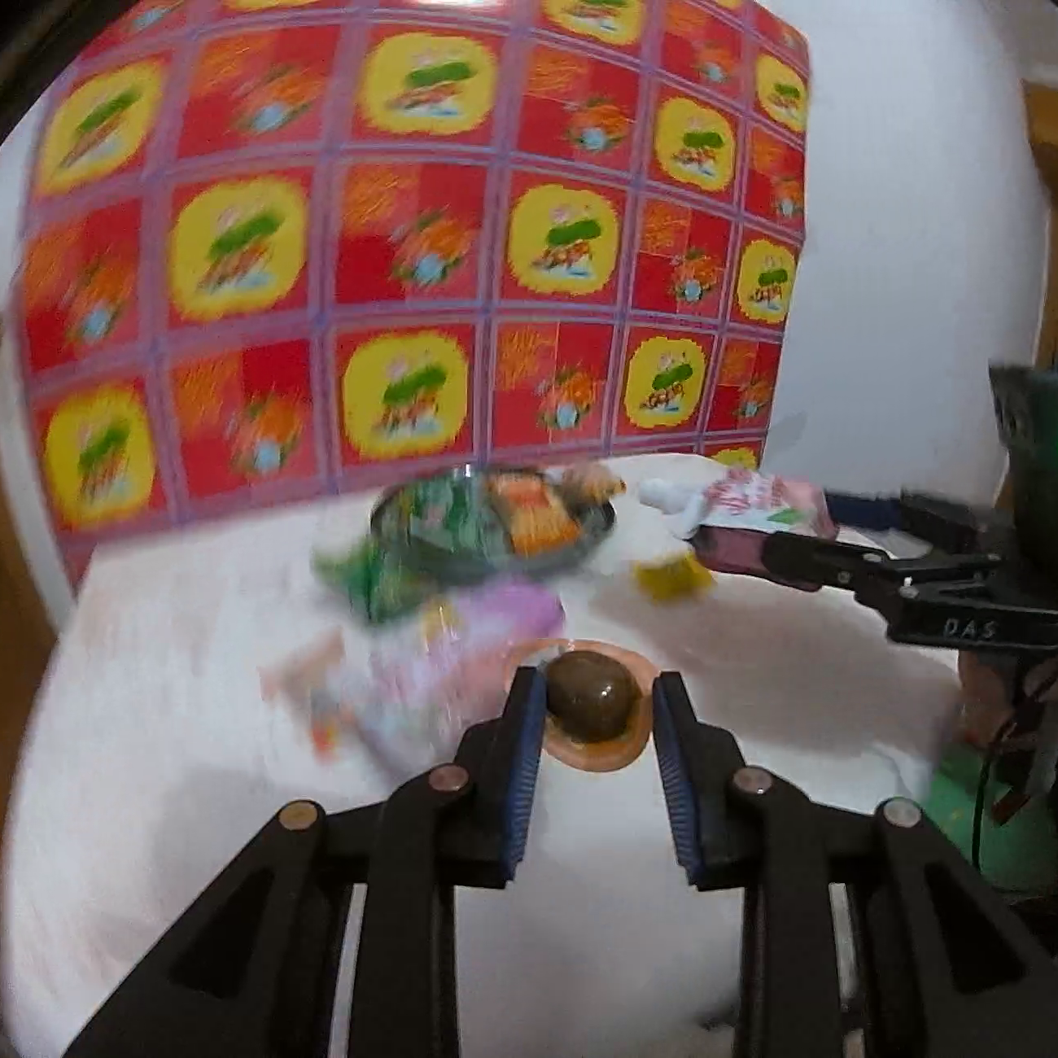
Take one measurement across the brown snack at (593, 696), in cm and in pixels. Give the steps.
True span ≈ 2.4 cm
Opposite edges: (591, 651), (596, 742)
Span in pixels = √((596 - 591)² + (742 - 651)²) = 91 px
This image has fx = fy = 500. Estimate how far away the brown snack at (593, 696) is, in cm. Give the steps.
Depth = focal length × true span / span in pixels = 500 × 2.4 / 91 = 13.2 cm
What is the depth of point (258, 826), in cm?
13.6
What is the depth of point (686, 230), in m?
0.451
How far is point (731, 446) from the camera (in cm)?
65.5
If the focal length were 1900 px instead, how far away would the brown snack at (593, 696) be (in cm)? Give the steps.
Depth = focal length × true span / span in pixels = 1900 × 2.4 / 91 = 50.1 cm
